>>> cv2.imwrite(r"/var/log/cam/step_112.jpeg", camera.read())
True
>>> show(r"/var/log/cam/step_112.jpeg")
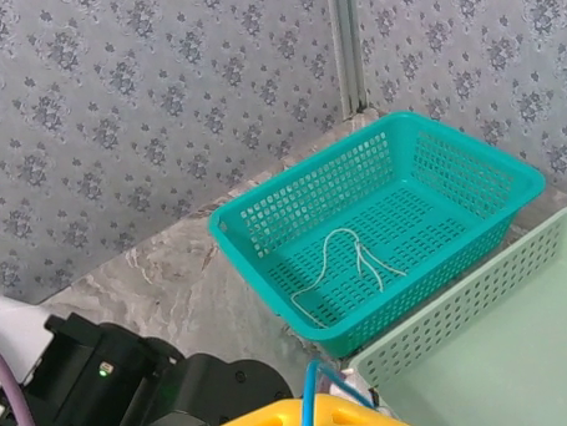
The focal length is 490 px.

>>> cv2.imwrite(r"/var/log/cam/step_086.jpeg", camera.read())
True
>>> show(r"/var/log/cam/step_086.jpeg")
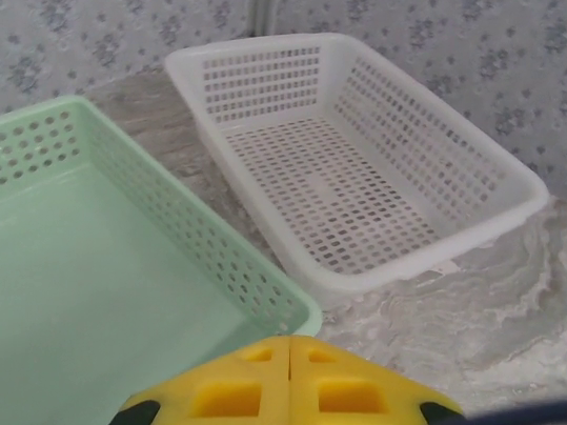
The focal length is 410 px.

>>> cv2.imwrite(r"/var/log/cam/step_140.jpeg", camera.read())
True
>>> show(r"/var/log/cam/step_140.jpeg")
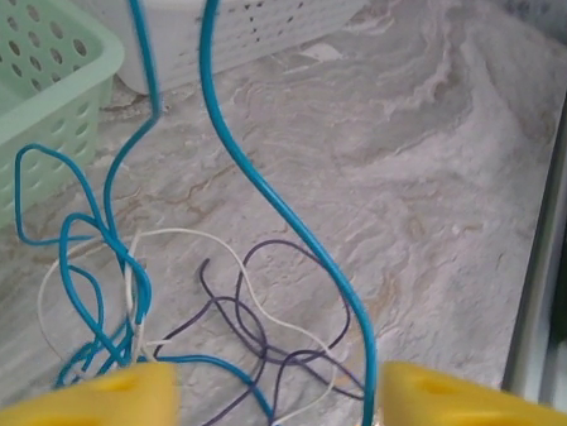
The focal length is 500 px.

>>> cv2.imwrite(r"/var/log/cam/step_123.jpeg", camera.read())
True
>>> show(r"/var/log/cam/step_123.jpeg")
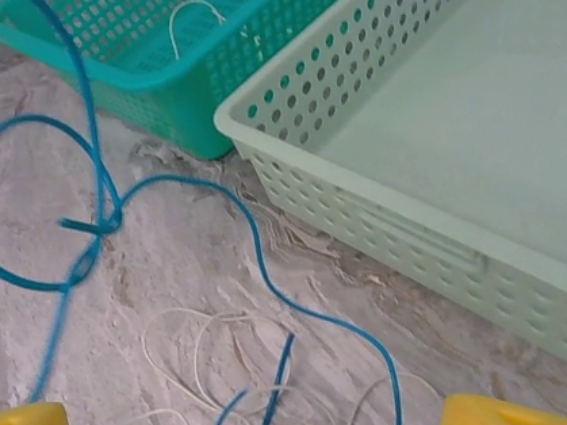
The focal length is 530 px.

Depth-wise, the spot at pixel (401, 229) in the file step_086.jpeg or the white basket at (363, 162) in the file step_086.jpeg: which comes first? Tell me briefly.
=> The spot at pixel (401, 229) in the file step_086.jpeg is closer.
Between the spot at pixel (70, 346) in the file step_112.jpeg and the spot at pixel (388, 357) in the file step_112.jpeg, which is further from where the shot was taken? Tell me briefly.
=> The spot at pixel (388, 357) in the file step_112.jpeg, I'd say.
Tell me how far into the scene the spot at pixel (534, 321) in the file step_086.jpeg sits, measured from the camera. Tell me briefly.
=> About 0.402 meters.
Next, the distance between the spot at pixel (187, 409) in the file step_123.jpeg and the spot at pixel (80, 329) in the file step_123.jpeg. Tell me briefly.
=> Just about 0.099 meters.
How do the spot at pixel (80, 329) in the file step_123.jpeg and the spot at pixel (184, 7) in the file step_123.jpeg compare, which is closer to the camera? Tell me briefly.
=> Closer: the spot at pixel (80, 329) in the file step_123.jpeg
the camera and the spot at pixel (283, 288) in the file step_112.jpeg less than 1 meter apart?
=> yes
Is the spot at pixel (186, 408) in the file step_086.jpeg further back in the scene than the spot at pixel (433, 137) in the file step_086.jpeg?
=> no
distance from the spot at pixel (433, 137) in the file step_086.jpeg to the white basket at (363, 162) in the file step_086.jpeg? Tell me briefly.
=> It's about 0.096 meters.
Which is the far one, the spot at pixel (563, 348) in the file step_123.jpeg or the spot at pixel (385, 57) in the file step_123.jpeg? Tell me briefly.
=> My answer is the spot at pixel (385, 57) in the file step_123.jpeg.
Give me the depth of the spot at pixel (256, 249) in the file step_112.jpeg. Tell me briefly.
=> I'd estimate 0.681 meters.
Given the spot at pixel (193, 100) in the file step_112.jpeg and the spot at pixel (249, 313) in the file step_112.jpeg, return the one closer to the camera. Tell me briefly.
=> The spot at pixel (249, 313) in the file step_112.jpeg, it seems.
